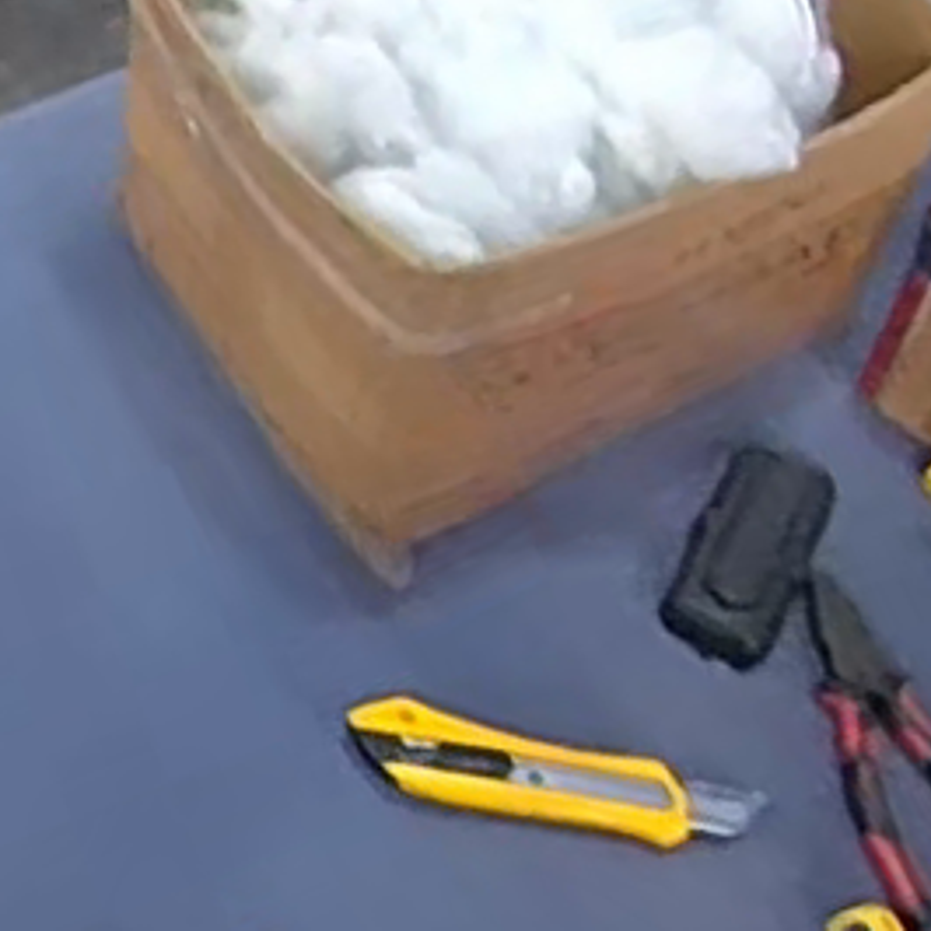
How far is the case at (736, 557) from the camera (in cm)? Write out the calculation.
Edge pixels: (791, 452), (706, 658)
Physical size ~ 10.0 cm
Size in pixels = sqrt((791 - 706)**2 + (658 - 452)**2) = 223 px
Focal length ~ 1960 px
Distance from the camera = focal length * physical size / size in pixels = 1960 * 10.0 / 223 = 87.9 cm
